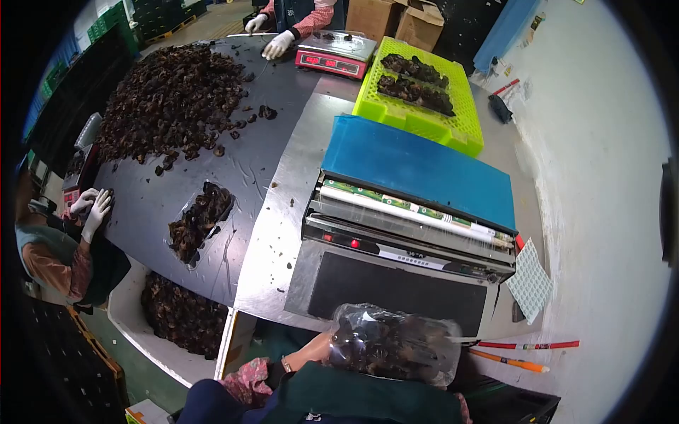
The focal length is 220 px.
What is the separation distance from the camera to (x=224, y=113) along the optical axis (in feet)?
2.064

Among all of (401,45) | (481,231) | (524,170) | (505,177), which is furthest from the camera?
(524,170)

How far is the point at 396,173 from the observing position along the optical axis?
1.406 ft

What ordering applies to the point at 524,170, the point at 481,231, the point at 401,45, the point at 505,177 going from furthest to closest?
the point at 524,170 → the point at 401,45 → the point at 505,177 → the point at 481,231

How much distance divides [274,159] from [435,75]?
0.563 m

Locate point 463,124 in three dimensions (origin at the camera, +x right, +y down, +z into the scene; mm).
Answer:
(336, -251, 519)

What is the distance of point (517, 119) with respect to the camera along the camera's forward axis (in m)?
0.864

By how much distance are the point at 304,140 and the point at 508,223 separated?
617mm

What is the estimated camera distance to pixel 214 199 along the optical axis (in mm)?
497

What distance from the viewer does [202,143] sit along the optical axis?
0.578 metres

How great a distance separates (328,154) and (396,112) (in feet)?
0.722

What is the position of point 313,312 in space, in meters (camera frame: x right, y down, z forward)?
(-0.060, 0.187, 0.372)

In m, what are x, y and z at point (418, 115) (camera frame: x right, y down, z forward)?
(0.188, -0.252, 0.506)

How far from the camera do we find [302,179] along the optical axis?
58.4 cm

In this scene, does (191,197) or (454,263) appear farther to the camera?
(191,197)

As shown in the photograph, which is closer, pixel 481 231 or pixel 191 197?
pixel 481 231

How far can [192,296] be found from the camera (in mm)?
718

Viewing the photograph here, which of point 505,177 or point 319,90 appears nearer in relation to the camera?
point 505,177

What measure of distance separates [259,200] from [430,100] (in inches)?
20.79

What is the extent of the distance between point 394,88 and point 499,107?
0.763 metres

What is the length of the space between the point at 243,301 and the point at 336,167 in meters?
0.378

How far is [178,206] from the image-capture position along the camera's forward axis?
0.501 m

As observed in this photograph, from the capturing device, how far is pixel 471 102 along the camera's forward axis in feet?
1.889
